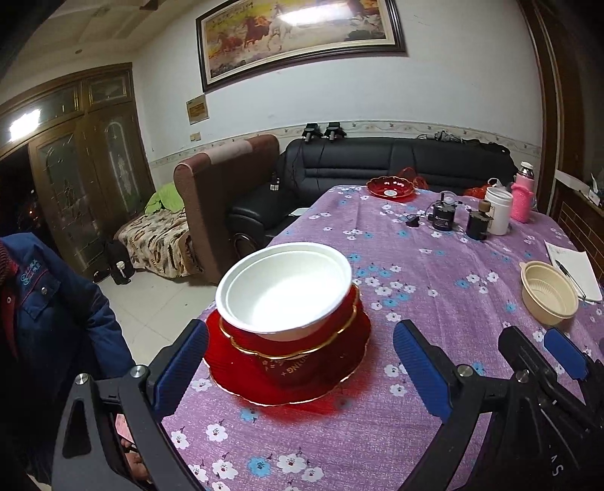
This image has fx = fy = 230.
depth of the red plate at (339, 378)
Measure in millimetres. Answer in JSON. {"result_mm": 208}
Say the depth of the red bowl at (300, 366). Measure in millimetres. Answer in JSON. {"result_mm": 264}
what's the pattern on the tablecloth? white and blue flowers on purple
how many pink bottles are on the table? one
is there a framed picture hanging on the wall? yes, above the sofa
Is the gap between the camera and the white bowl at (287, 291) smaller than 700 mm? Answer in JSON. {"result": true}
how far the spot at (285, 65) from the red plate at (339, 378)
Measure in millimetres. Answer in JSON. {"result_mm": 2148}
